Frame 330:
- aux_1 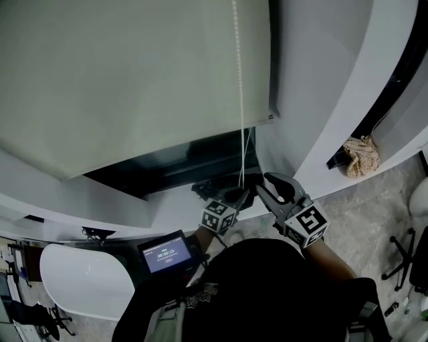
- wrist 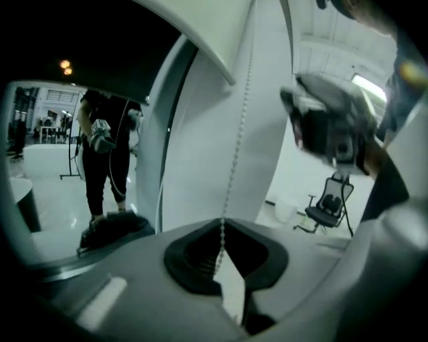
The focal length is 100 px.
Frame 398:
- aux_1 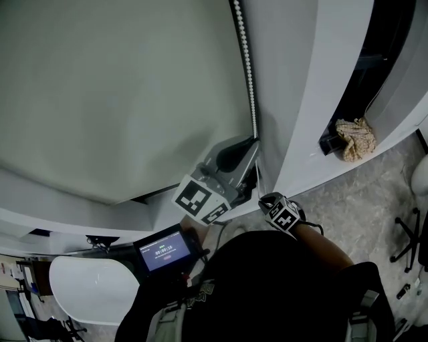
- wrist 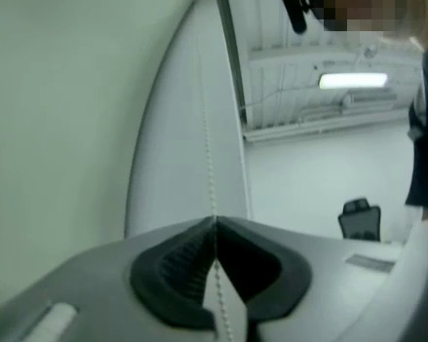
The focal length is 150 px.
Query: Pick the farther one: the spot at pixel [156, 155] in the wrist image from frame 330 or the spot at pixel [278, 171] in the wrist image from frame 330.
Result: The more distant is the spot at pixel [278, 171] in the wrist image from frame 330.
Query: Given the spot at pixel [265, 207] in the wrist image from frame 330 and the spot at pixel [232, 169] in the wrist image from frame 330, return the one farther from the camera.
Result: The spot at pixel [265, 207] in the wrist image from frame 330 sits farther back.
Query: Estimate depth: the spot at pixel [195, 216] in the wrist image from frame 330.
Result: About 284 mm from the camera.
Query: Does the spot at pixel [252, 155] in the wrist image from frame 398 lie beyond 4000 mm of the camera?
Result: no
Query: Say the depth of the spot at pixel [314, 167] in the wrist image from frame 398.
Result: Looks like 2265 mm.
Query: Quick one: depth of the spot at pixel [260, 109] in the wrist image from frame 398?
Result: The depth is 2118 mm.
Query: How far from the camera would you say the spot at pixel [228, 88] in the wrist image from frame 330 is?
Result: Estimated at 213 mm.
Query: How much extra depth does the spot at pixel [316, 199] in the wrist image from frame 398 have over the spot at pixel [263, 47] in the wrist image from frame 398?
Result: Just about 986 mm.
